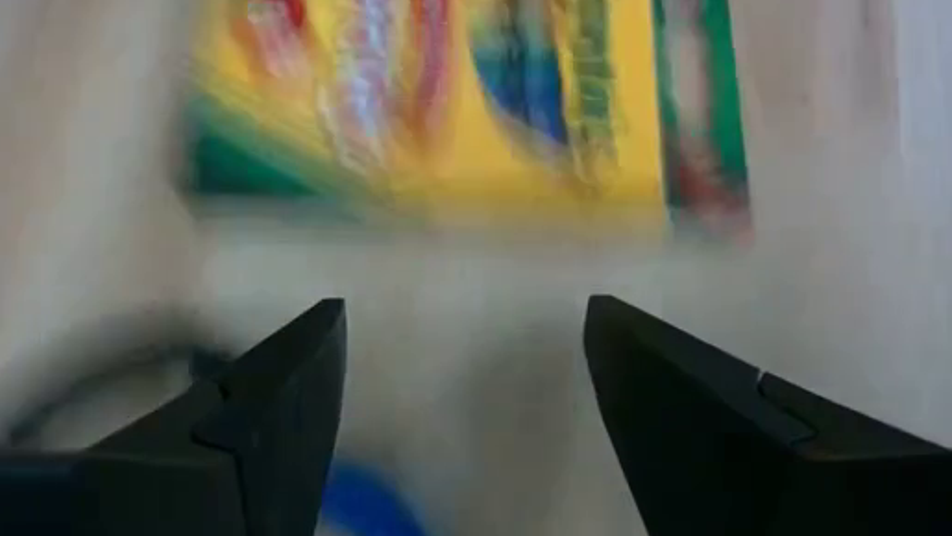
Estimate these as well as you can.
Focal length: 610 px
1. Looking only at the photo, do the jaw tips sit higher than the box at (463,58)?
No.
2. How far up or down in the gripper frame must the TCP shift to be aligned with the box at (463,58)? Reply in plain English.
Moving 4.5 cm up aligns it.
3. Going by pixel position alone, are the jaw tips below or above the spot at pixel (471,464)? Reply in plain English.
In the image, the jaw tips are above the spot at pixel (471,464).
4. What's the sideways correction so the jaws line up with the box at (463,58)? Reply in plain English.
0.2 cm left, roughly.
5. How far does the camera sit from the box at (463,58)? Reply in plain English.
The depth is 12.7 cm.
